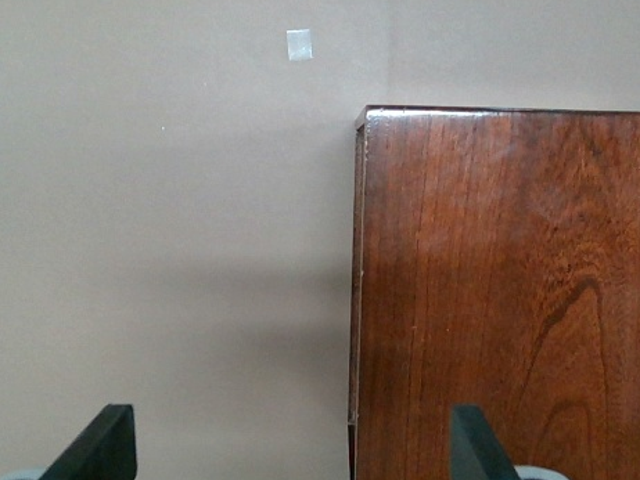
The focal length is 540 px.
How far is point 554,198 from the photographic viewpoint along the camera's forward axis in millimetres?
357

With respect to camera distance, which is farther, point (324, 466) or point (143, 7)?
point (324, 466)

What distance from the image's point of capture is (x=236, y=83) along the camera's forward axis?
551mm

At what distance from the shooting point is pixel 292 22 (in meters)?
0.539

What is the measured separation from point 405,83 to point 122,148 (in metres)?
0.304

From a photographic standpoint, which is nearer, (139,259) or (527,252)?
(527,252)

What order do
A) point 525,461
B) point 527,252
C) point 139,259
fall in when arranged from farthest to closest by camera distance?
point 139,259
point 525,461
point 527,252

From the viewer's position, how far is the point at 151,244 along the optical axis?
581 mm

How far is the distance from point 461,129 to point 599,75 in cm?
29.0

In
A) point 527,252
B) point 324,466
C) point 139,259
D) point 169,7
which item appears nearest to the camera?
point 527,252

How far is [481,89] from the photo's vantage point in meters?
0.547

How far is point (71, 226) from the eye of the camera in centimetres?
58.0

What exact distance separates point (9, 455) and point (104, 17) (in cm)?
50.5

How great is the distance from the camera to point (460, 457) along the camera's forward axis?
0.458 feet

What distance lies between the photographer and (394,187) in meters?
0.358

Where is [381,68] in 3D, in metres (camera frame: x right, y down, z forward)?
(0.064, -0.177, 0.546)

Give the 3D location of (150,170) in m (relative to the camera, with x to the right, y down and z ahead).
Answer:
(-0.180, -0.074, 0.568)

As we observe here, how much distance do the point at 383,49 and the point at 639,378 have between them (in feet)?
1.225

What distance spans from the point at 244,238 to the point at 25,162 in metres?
0.246

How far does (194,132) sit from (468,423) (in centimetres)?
48.3

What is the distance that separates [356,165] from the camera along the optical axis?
53.9 centimetres

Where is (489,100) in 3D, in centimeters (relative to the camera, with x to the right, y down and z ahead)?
(17.6, -14.5, 54.9)

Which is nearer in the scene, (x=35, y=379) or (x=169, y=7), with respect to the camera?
(x=169, y=7)
